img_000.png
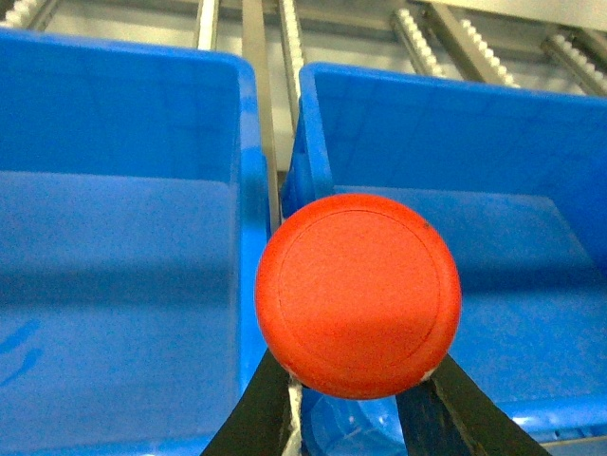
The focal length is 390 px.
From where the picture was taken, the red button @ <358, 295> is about 6.6 centimeters away.
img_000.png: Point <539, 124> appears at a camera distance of 45.2 centimeters.
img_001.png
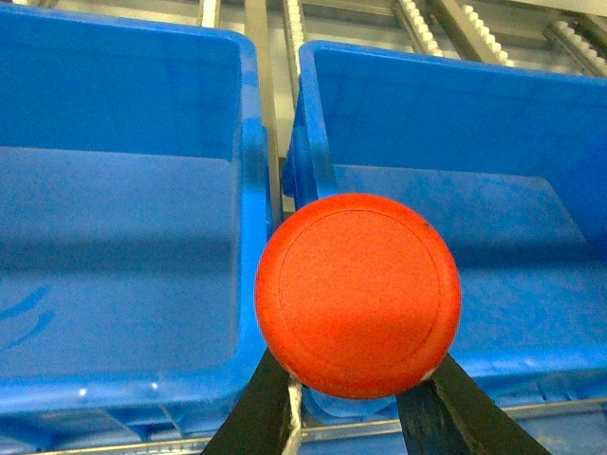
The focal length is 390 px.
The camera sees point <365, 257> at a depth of 6.8 centimeters.
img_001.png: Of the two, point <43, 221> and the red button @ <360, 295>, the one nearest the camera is the red button @ <360, 295>.
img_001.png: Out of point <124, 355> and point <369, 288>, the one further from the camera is point <124, 355>.
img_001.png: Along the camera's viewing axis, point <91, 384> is 16.6 centimeters out.
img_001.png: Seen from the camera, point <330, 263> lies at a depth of 6.8 centimeters.
